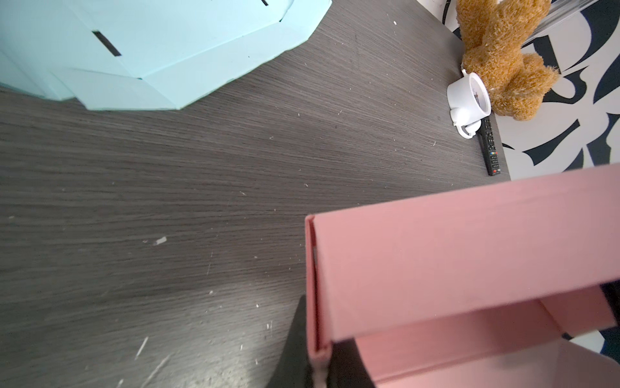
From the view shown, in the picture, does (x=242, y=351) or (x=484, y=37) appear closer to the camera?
(x=242, y=351)

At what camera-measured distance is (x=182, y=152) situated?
0.161 meters

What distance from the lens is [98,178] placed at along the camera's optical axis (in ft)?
0.437

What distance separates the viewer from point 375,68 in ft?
1.063

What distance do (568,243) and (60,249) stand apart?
224 mm

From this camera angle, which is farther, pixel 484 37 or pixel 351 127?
pixel 484 37

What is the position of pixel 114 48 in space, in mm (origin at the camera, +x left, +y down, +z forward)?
(138, -88, 148)

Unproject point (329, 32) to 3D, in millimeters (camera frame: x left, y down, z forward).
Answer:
(-18, -188, 284)

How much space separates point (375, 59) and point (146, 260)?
356mm

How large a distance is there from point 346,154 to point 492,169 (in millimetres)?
410

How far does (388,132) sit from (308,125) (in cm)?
13.5

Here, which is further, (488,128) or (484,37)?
(488,128)

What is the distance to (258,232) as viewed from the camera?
179 millimetres

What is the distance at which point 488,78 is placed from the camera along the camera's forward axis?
0.469 metres

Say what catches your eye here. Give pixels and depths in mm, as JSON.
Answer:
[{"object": "pink box", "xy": [453, 255], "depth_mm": 62}]

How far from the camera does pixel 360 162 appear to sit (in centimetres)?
26.3

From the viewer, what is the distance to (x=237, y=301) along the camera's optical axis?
0.160 m

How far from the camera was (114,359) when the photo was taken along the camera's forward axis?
4.76 inches
